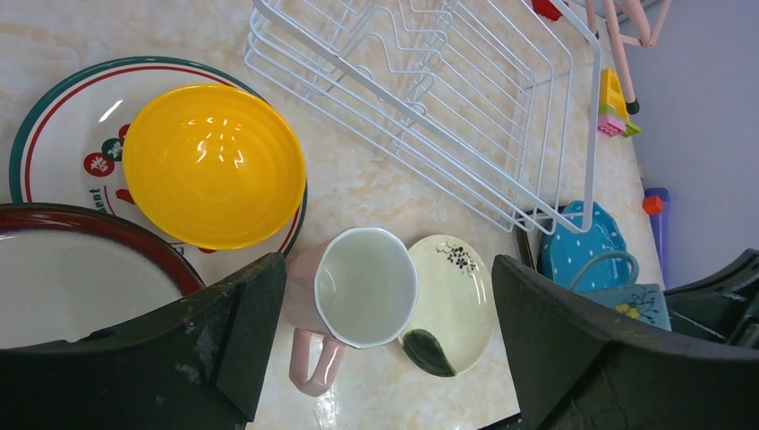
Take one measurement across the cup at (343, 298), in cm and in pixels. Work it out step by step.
Actual size ~ 11.1 cm
Edges: (293, 337), (407, 250)
Apparent size = sqrt((407 - 293)**2 + (337 - 250)**2) = 143 px
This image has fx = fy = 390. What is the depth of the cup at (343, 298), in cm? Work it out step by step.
Depth = focal length * actual size / apparent size = 390 * 11.1 / 143 = 30.3 cm
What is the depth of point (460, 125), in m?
0.518
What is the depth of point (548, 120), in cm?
62.4
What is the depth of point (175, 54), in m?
0.333
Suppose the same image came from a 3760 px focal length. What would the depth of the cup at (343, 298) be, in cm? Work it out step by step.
Depth = focal length * actual size / apparent size = 3760 * 11.1 / 143 = 291.9 cm
